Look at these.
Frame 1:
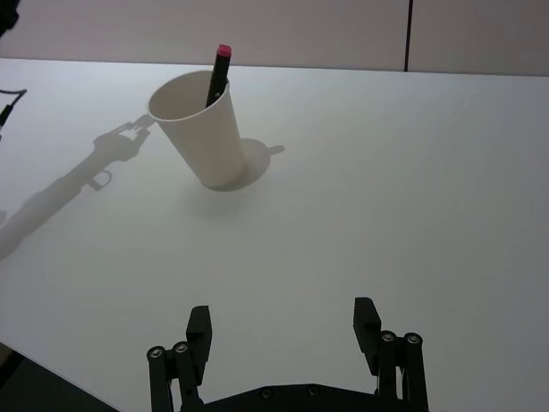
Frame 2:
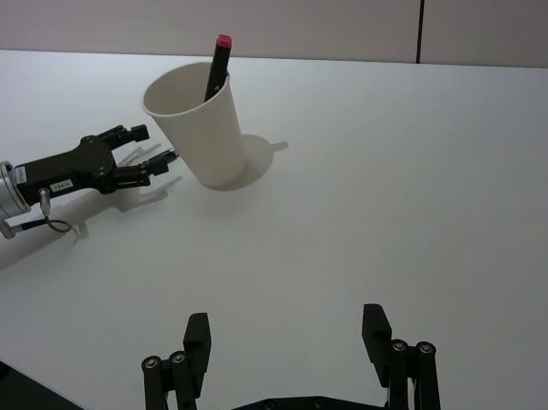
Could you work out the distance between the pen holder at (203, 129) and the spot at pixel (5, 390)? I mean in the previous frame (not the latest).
About 1246 millimetres.
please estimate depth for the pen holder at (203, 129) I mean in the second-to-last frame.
About 349 millimetres.
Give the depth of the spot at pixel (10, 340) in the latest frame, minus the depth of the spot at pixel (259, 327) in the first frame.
51 millimetres.
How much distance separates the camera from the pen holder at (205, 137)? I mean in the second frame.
About 363 millimetres.
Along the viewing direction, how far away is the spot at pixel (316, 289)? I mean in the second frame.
About 329 millimetres.
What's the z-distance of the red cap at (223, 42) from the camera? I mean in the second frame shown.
About 340 millimetres.
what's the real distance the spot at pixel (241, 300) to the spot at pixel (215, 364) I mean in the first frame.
About 60 millimetres.
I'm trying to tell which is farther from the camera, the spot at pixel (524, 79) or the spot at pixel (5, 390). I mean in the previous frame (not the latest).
The spot at pixel (5, 390).
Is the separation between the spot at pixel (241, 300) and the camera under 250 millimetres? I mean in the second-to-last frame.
No.
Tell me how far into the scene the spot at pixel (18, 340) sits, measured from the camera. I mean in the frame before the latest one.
About 357 millimetres.
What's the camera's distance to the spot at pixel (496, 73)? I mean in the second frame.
About 455 millimetres.
